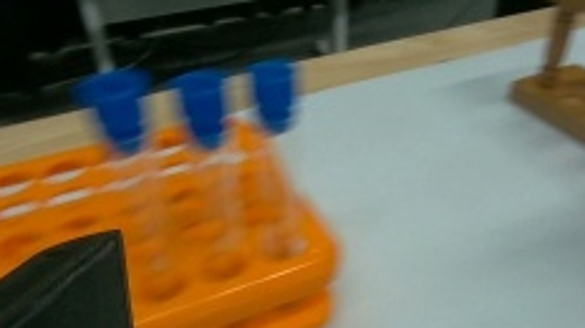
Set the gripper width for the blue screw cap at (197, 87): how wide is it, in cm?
Something like 1.1cm.
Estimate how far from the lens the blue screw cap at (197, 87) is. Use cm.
Maybe 15.5cm.
